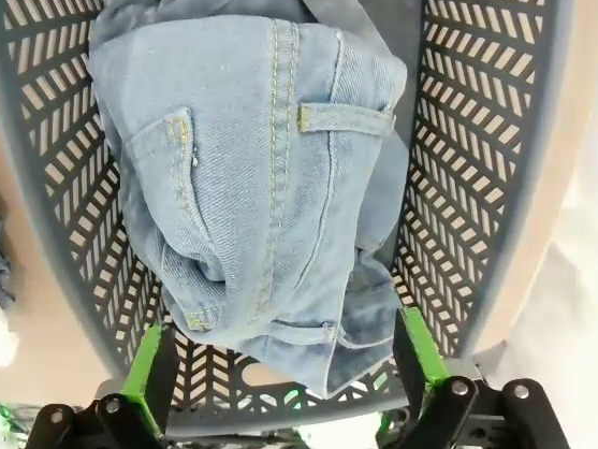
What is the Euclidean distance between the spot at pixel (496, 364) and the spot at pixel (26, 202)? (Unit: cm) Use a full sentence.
The segment joining the spot at pixel (496, 364) and the spot at pixel (26, 202) has a length of 176.4 centimetres.
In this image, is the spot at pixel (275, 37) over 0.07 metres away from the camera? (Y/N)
Y
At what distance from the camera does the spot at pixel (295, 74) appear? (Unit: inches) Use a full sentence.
The spot at pixel (295, 74) lies at roughly 5.7 inches from the camera.
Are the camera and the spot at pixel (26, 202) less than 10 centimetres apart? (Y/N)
N
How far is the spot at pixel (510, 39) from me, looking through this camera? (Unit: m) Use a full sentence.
Measured from the camera, the spot at pixel (510, 39) is 0.151 metres away.
